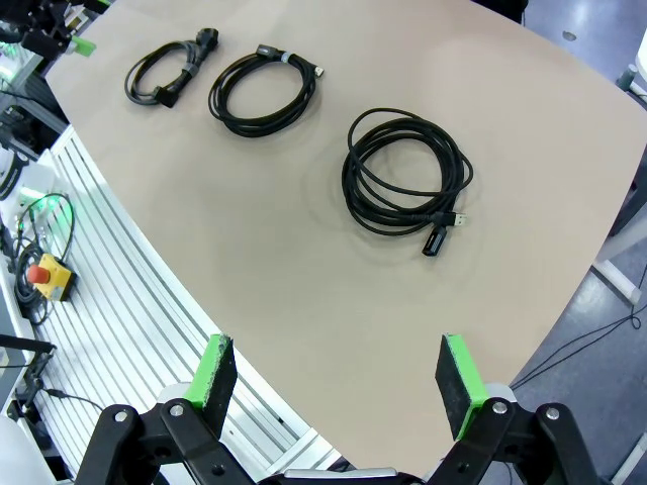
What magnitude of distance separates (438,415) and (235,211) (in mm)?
323

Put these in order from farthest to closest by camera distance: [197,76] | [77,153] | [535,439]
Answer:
[77,153] > [197,76] > [535,439]

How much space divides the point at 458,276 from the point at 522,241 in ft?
0.266

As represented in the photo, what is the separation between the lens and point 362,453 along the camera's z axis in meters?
0.327

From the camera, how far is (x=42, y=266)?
60.8 cm

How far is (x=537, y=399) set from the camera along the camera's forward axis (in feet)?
3.362

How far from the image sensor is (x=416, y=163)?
0.400 m

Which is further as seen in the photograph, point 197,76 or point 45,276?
point 45,276

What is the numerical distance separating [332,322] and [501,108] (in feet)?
1.078

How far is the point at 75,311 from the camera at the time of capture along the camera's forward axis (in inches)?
25.11

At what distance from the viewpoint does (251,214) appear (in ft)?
1.402

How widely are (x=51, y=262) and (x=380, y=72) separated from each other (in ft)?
2.370

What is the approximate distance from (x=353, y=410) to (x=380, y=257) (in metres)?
0.161

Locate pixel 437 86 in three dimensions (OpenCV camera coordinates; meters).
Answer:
(0.144, -0.207, 0.423)

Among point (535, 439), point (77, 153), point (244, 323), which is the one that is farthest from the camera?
point (77, 153)

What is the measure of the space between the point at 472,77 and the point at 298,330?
1.255 feet

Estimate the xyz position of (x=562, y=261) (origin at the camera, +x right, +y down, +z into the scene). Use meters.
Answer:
(0.254, 0.014, 0.334)

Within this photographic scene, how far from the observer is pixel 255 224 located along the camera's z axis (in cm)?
42.3

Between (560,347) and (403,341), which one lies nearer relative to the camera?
(403,341)

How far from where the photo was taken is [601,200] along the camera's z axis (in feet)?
1.111

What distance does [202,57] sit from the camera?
51.9 centimetres

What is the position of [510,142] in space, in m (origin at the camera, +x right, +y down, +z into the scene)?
(0.218, -0.124, 0.382)

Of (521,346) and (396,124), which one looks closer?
(521,346)
